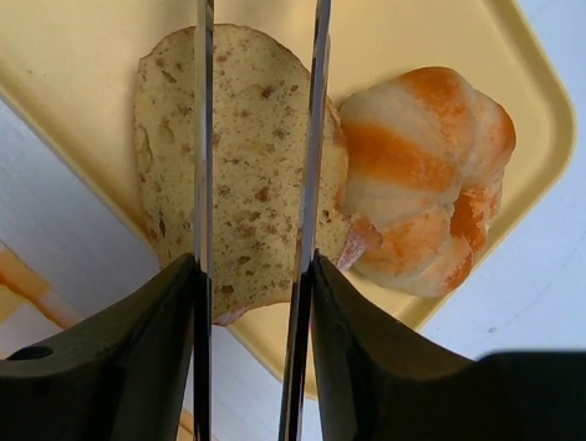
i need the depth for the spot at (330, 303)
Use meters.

0.104 meters

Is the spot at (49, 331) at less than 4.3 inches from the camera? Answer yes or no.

No

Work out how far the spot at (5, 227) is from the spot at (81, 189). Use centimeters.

3.3 centimeters

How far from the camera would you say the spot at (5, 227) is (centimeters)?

19.4 centimeters

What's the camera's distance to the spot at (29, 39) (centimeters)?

18.7 centimeters

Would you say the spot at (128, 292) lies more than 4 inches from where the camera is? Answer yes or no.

Yes

